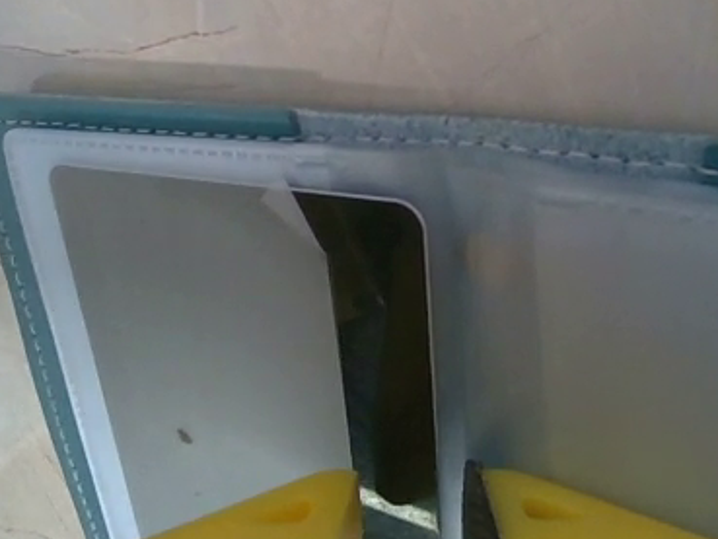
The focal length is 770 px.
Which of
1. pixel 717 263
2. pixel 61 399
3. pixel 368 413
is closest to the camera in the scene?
pixel 717 263

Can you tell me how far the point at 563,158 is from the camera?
0.071 metres

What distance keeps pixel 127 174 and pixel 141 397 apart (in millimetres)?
35

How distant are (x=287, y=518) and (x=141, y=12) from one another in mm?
63

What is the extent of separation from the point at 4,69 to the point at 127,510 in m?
0.072

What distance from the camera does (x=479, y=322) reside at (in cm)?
7.9

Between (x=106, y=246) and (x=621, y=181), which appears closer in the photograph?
(x=621, y=181)

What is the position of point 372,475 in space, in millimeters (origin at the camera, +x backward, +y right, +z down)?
(-97, 2, 25)

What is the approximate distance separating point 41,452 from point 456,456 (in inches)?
3.97

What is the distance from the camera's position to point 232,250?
9.2cm

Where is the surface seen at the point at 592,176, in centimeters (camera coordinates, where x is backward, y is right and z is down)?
(-6.9, 2.1, -0.9)

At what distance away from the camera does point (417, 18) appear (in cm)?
7.6

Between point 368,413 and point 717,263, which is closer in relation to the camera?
point 717,263

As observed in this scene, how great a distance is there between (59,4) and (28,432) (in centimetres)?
9.0

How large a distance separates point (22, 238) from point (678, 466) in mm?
92

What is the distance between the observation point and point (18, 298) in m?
0.121

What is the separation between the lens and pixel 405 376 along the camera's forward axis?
0.286ft

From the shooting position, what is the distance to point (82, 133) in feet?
0.321

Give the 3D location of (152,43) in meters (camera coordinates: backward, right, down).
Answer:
(-0.096, -0.026, -0.029)

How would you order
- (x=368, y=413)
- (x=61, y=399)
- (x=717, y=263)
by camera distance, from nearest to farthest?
(x=717, y=263) → (x=368, y=413) → (x=61, y=399)

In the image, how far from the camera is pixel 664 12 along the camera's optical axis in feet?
0.211

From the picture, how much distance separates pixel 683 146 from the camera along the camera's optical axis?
66 millimetres

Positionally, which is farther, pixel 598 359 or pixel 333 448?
pixel 333 448
